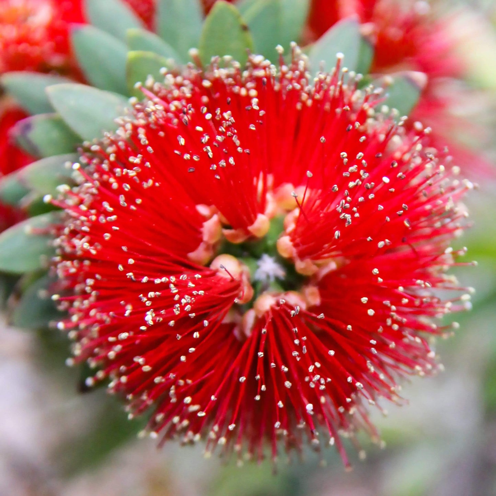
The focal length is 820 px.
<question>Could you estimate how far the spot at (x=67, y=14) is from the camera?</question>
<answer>17.1 cm.</answer>
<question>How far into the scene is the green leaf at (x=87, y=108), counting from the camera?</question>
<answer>13.9 cm.</answer>
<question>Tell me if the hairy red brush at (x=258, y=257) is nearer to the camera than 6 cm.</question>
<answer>No.</answer>
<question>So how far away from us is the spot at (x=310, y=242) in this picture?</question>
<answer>13.4 cm.</answer>
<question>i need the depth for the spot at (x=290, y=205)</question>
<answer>13.9 cm.</answer>
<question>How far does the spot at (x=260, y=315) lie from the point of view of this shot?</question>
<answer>13.6 cm.</answer>
